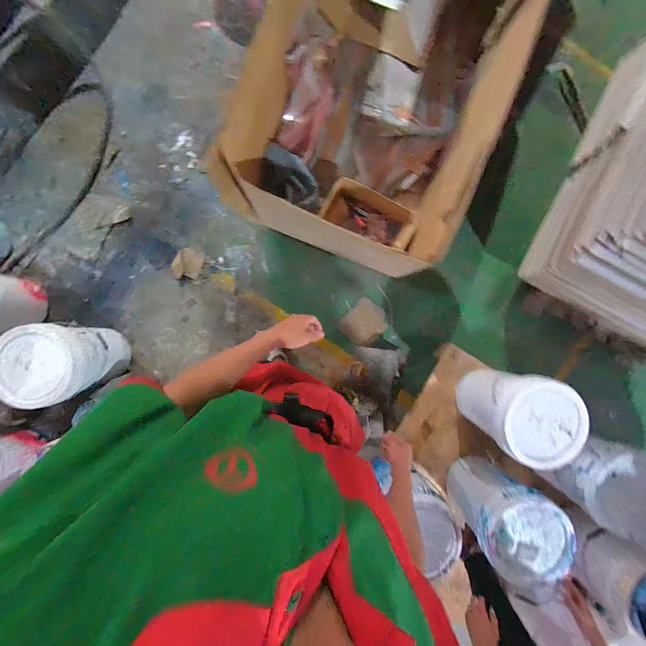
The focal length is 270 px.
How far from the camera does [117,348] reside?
131.1 cm

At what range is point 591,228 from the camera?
966mm

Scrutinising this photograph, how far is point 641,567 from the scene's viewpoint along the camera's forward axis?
91.5 cm

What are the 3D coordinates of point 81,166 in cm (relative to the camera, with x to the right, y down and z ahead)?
(-122.2, -78.9, 138.8)

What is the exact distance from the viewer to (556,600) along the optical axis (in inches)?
38.61

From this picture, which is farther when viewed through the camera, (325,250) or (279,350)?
(325,250)

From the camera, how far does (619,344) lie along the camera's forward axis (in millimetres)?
1573

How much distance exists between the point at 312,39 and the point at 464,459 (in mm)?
2014

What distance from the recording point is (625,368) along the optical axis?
179.9cm

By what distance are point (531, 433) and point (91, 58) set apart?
2.609 metres

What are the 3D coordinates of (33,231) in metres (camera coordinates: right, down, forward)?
(-1.466, -0.464, 1.388)

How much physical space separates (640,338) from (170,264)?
2.466 metres

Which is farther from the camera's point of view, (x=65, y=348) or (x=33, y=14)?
(x=33, y=14)

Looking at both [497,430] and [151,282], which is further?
[151,282]

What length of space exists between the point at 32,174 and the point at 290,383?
1833 mm

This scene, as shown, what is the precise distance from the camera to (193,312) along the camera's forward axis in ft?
4.793

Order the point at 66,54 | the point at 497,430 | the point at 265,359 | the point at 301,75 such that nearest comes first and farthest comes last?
the point at 265,359 < the point at 497,430 < the point at 301,75 < the point at 66,54

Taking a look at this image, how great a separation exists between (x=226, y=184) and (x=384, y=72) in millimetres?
938

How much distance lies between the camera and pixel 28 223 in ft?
4.557

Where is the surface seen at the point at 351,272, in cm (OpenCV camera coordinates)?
(14.8, -26.1, 142.0)

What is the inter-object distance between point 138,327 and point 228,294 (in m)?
0.507

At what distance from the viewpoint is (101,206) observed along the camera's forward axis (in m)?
1.420

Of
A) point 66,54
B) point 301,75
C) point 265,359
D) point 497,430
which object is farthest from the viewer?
point 66,54
